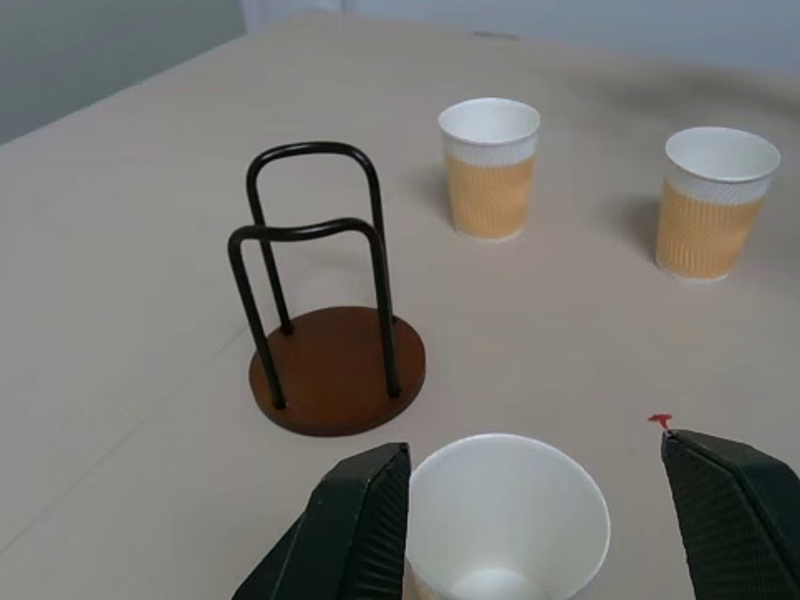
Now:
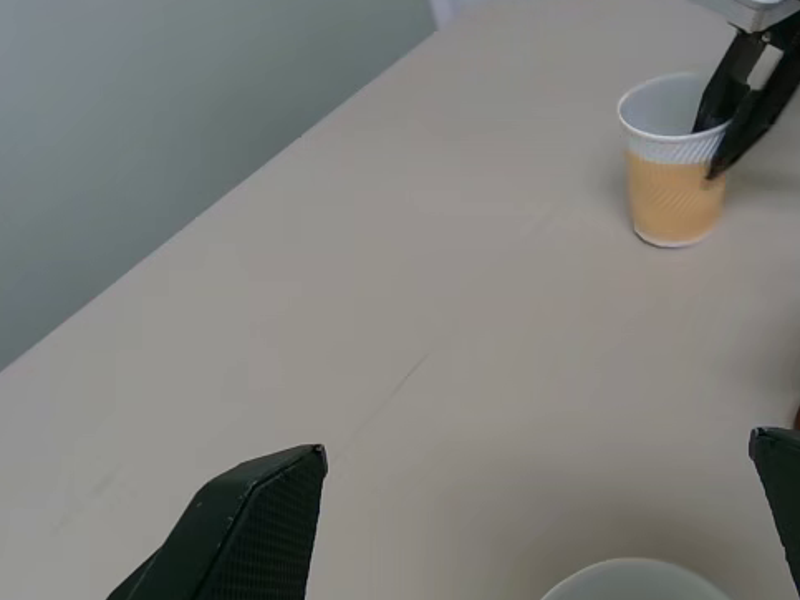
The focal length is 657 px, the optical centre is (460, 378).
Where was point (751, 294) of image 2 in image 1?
[553, 282]
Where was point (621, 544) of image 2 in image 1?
hidden
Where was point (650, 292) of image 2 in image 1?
[470, 277]
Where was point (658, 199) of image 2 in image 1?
[478, 197]
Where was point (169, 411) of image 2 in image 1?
out of view
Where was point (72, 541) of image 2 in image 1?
out of view
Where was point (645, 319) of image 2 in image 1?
[467, 298]
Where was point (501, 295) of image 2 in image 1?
[332, 272]
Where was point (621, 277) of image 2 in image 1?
[445, 263]
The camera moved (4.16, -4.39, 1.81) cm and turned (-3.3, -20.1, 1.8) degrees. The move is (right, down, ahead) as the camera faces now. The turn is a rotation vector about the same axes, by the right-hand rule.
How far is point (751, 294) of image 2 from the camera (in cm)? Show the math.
Same point in image 1: (553, 282)
Lens distortion: small
Without the rotation = (553, 282) rotated by (3.3, 20.1, -1.8) degrees = (810, 221)
Disparity in y = 221 - 294 = -73 px
Pixels from centre = 221 - 378 = -157 px
Depth = (focal length * move down - pixels from centre * move ahead) / disparity = (657 * (-4.39) - (-157) * 1.81) / (-73) = (-2884.23 - (-284.17)) / (-73) = -2600.06 / (-73) = 35.6 cm
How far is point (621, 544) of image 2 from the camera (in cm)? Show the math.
Same point in image 1: hidden, so can't triangulate
Estimated depth ~ 29.1 cm
